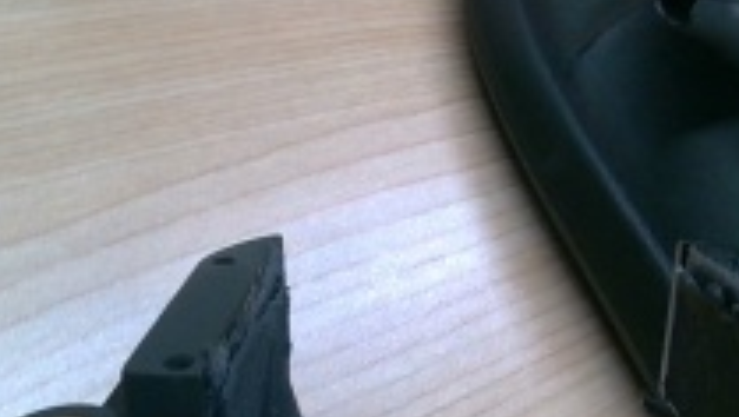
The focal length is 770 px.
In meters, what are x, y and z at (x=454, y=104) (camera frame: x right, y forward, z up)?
(0.022, 0.201, 0.027)

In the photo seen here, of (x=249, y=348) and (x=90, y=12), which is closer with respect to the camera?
(x=249, y=348)

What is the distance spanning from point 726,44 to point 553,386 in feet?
0.396

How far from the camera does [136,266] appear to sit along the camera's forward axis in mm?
154

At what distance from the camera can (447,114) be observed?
19.9 centimetres

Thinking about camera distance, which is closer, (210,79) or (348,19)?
(210,79)

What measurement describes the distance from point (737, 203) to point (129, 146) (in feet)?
0.493

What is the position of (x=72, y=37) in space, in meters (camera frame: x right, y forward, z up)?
(-0.065, 0.175, 0.037)

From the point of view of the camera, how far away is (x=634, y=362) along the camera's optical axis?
0.180 metres

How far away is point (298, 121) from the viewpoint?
0.183 m

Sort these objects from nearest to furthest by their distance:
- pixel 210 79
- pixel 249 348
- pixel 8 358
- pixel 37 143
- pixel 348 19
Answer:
1. pixel 249 348
2. pixel 8 358
3. pixel 37 143
4. pixel 210 79
5. pixel 348 19

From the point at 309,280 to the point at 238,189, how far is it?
26 mm

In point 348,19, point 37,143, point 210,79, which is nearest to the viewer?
point 37,143

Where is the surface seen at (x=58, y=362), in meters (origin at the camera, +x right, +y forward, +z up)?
(-0.057, 0.141, -0.028)

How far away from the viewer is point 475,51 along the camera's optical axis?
205 millimetres

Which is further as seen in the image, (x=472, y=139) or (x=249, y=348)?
(x=472, y=139)

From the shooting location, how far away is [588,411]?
0.170 metres

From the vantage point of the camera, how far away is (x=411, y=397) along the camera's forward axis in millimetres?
159

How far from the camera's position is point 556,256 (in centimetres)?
18.8

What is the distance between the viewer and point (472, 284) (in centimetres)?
17.7

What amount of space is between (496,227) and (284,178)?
53 millimetres

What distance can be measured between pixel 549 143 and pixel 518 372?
5.5 centimetres

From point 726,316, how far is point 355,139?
0.112m
